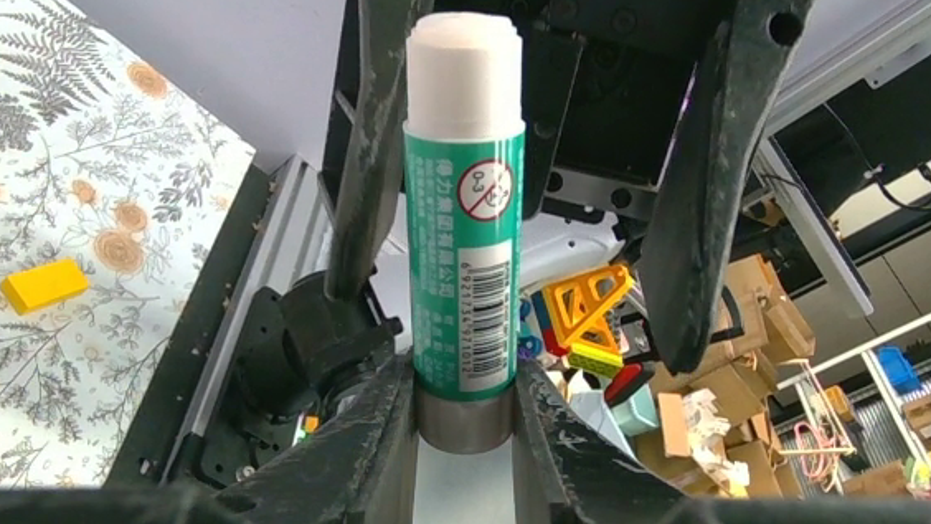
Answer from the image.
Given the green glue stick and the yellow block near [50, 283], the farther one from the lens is the yellow block.
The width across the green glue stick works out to 0.018 m.
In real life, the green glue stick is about 0.077 m long.
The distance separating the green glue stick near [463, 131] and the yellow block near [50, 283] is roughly 0.476 m.
